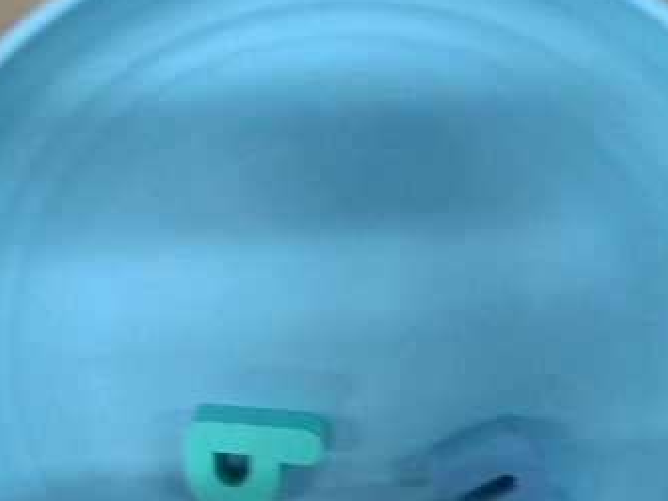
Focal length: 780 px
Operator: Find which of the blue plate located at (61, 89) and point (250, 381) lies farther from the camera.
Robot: That's point (250, 381).
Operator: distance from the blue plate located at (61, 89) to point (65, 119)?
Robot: roughly 0.6 centimetres
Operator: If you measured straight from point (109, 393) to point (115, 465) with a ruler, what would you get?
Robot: Roughly 1.8 centimetres in a straight line.
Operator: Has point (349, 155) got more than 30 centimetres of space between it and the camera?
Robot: No
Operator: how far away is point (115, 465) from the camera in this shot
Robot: The depth is 17.7 centimetres.
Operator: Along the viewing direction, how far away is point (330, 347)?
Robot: It's 17.0 centimetres away.
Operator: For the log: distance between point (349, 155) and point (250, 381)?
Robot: Around 5.4 centimetres, point to point.
